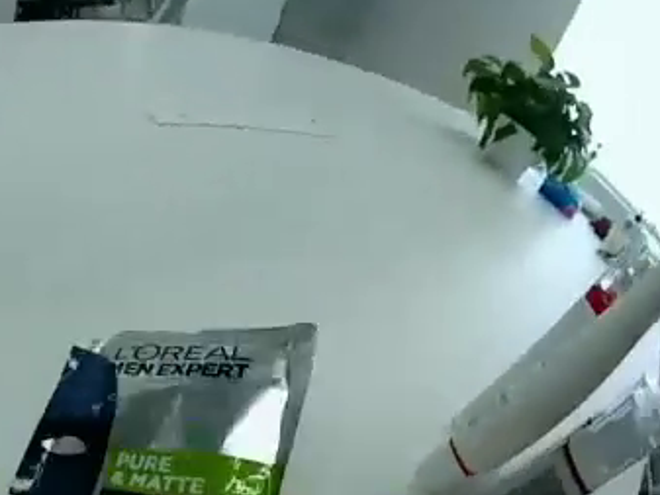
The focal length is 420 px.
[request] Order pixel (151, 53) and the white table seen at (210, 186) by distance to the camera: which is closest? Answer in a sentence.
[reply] For pixel (151, 53) versus the white table seen at (210, 186), closer to the camera is the white table seen at (210, 186).
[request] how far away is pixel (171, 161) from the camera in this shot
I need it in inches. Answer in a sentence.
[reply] In this image, the depth of pixel (171, 161) is roughly 13.7 in.
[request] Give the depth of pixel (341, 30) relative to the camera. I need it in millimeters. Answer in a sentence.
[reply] The range from the camera to pixel (341, 30) is 3283 mm.
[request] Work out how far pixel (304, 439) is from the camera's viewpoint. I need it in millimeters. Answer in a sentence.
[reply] Pixel (304, 439) has a depth from the camera of 194 mm.
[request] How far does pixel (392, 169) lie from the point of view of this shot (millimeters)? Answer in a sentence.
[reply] In this image, the depth of pixel (392, 169) is roughly 576 mm.
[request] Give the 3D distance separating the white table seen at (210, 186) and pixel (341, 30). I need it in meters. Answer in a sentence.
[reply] Measured in 3D, the distance from the white table seen at (210, 186) to pixel (341, 30) is 3.489 m.
